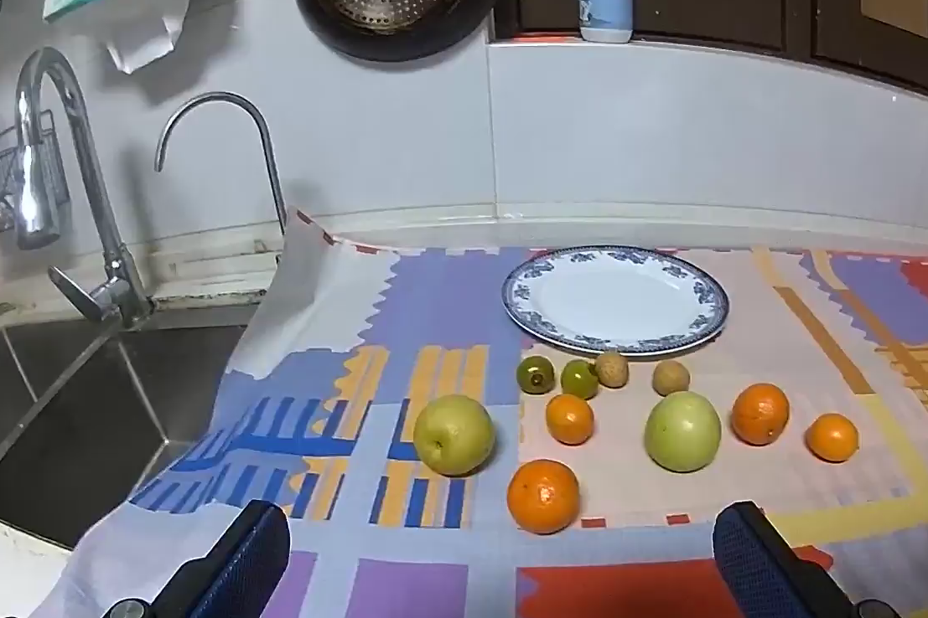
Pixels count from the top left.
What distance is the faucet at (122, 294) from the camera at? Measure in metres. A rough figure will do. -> ~0.54 metres
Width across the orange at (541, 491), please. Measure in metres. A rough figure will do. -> ~0.04 metres
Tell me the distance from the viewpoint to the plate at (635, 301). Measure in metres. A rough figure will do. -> ~0.49 metres
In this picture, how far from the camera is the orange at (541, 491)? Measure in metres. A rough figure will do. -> ~0.26 metres
